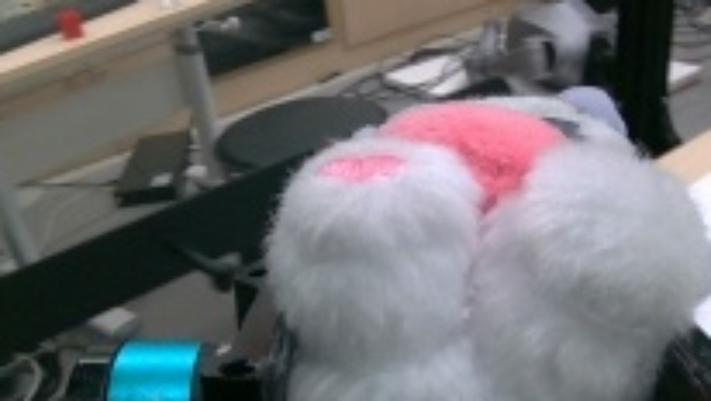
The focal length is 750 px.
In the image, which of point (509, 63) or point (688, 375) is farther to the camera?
point (509, 63)

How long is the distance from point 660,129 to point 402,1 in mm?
1703

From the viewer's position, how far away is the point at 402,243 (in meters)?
0.07

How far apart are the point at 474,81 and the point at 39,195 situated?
4.738 feet

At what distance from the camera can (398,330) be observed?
7.4cm

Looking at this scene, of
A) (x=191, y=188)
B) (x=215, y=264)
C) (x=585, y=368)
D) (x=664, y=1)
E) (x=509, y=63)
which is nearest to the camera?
(x=585, y=368)

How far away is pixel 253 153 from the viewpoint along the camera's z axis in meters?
1.26

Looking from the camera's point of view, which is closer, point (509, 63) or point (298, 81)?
point (509, 63)

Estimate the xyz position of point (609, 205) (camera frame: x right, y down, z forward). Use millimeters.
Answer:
(26, 1, 76)

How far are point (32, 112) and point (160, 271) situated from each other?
160.0cm

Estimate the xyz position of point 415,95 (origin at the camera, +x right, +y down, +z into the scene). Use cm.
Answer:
(20.8, -35.4, 260.1)

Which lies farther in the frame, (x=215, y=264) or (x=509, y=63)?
(x=509, y=63)

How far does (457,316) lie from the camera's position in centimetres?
7.5

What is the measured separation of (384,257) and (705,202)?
57.4 cm

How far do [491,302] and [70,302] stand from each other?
18.8 cm

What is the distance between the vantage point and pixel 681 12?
122.68 inches

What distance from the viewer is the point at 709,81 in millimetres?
2474

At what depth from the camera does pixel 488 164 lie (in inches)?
3.26

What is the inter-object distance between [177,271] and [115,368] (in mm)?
167

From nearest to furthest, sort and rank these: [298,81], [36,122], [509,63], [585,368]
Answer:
1. [585,368]
2. [36,122]
3. [509,63]
4. [298,81]

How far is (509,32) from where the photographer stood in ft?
8.21

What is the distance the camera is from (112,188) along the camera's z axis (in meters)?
2.34

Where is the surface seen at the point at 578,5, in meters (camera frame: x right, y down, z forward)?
(0.692, -0.600, 2.370)
